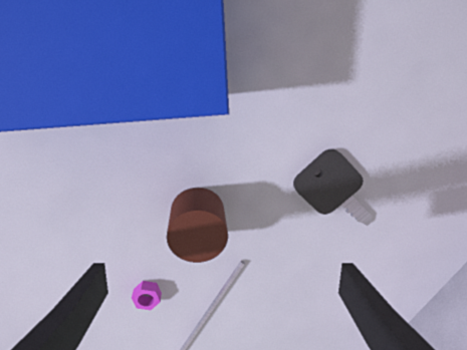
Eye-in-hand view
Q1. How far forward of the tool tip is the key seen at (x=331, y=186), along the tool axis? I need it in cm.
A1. ~4.0 cm

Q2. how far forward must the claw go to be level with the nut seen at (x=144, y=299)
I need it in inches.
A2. ~1.6 in

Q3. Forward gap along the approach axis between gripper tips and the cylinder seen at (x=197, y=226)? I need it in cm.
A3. ~1.8 cm

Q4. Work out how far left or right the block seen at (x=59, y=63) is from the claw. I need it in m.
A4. 0.043 m left

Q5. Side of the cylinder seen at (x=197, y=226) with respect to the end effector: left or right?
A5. left

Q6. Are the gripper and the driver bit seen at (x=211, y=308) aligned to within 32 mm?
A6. no

